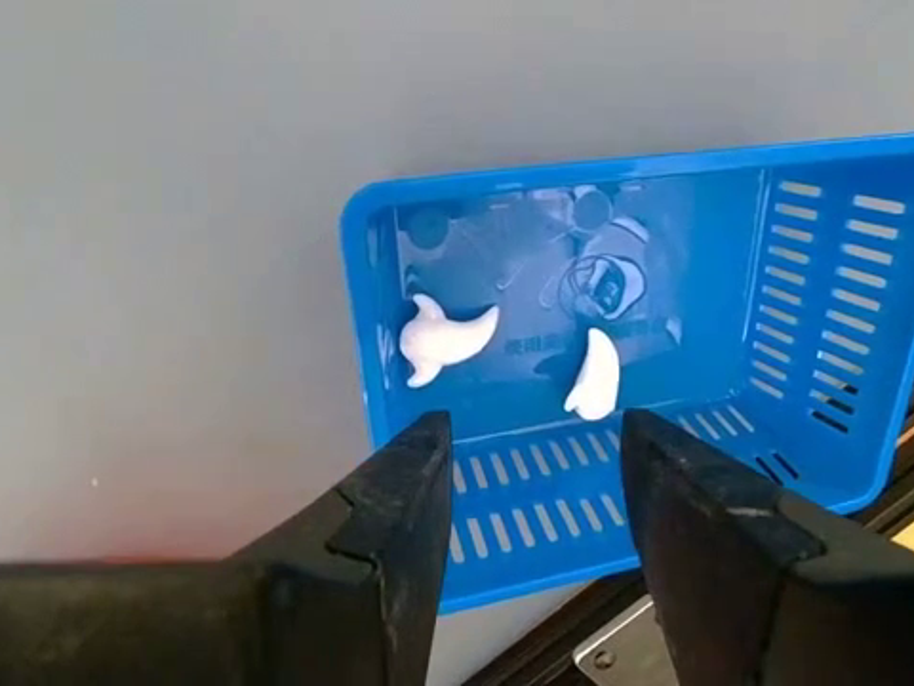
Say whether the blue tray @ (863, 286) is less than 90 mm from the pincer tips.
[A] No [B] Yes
A
